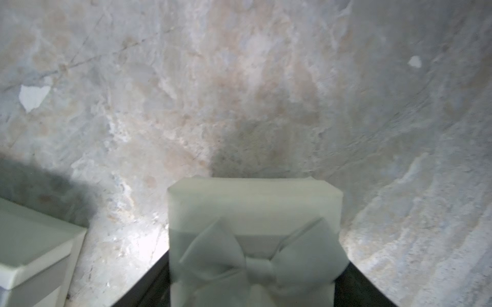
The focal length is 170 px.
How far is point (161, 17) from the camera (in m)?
0.111
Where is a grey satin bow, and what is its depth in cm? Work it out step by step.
Location: (315, 265)
Opposite edges: (180, 262), (348, 262)
Span in the image = 348 − 180 = 168 px
Physical span ≈ 6.5 cm
Distance from the camera = focal length × physical span ÷ span in the image = 170 × 6.5 ÷ 168 = 6.6 cm
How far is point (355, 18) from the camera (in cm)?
11.5
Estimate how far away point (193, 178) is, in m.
0.108
